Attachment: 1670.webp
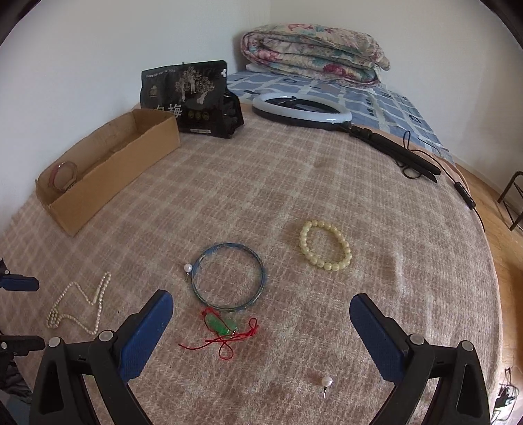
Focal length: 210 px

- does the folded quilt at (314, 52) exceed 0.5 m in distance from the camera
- yes
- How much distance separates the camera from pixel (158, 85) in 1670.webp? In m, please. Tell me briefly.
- Measured from the camera, pixel (158, 85) in 1670.webp is 0.357 m away.
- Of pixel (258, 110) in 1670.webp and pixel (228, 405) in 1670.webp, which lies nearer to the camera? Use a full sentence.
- In the comparison between pixel (258, 110) in 1670.webp and pixel (228, 405) in 1670.webp, the closer to the camera is pixel (228, 405) in 1670.webp.
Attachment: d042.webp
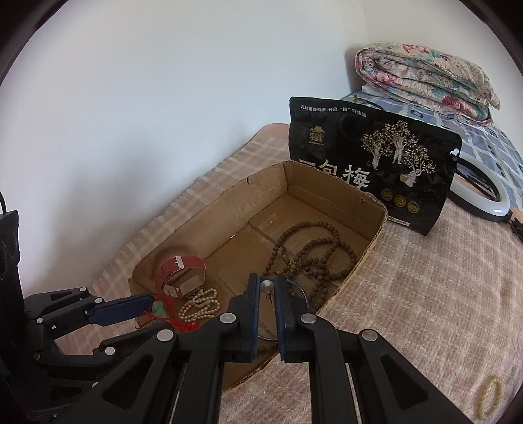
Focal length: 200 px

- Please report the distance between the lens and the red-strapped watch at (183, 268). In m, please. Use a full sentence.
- From the lens, the red-strapped watch at (183, 268) is about 0.193 m away.
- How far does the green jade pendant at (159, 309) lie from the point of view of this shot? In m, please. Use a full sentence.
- From the viewpoint of this photo, the green jade pendant at (159, 309) is 0.137 m away.
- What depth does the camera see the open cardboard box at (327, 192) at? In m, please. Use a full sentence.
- Relative to the camera, the open cardboard box at (327, 192) sits at a depth of 0.248 m.
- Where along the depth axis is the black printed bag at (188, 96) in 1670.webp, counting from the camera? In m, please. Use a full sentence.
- From the lens, the black printed bag at (188, 96) in 1670.webp is about 0.353 m away.
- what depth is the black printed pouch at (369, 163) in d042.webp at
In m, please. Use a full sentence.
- The black printed pouch at (369, 163) in d042.webp appears at a camera distance of 0.223 m.
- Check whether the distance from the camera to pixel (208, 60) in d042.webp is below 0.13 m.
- no
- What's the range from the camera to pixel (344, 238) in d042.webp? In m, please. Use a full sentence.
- The estimated depth of pixel (344, 238) in d042.webp from the camera is 0.235 m.
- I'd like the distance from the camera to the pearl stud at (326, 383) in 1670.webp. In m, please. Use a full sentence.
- The camera sees the pearl stud at (326, 383) in 1670.webp at a depth of 0.123 m.
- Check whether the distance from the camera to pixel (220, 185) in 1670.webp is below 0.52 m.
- yes
